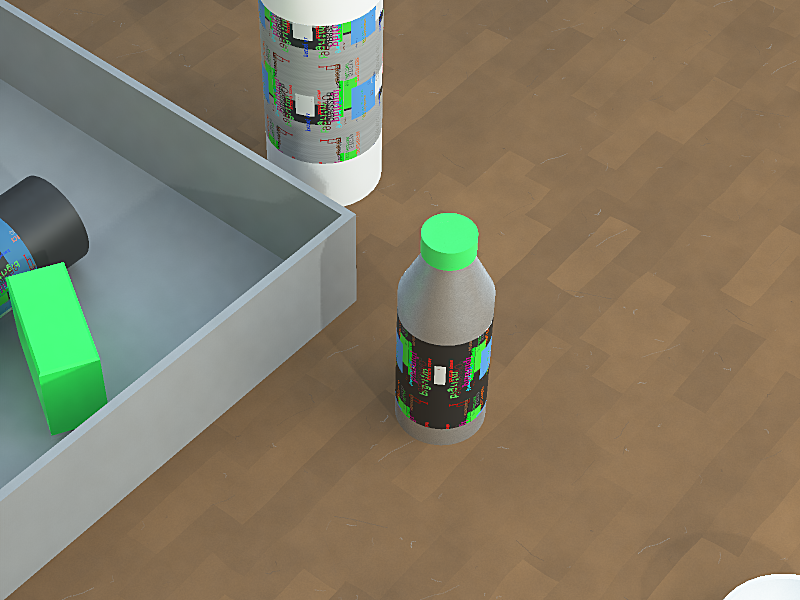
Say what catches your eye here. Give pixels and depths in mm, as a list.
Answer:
- block (57, 346): 937 mm

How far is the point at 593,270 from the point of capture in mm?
1064

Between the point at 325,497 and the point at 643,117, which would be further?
the point at 643,117

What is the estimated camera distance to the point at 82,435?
874 mm

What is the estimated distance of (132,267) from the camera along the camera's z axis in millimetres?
1055

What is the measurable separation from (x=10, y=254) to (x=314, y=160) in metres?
0.201

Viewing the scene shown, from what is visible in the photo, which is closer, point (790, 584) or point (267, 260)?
point (790, 584)

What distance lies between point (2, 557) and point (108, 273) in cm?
23.5

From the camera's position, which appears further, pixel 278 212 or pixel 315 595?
pixel 278 212

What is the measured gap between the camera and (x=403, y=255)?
3.513 ft

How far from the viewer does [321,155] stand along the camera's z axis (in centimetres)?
106.3

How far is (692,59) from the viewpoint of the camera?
1208mm

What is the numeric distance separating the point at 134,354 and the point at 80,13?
0.340 metres

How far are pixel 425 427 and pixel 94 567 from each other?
200 millimetres

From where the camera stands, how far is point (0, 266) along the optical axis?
986mm

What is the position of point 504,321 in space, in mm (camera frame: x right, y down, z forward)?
(64, 13, 1034)

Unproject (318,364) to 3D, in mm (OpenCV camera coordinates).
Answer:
(-49, 39, 1008)

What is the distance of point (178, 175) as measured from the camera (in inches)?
42.87
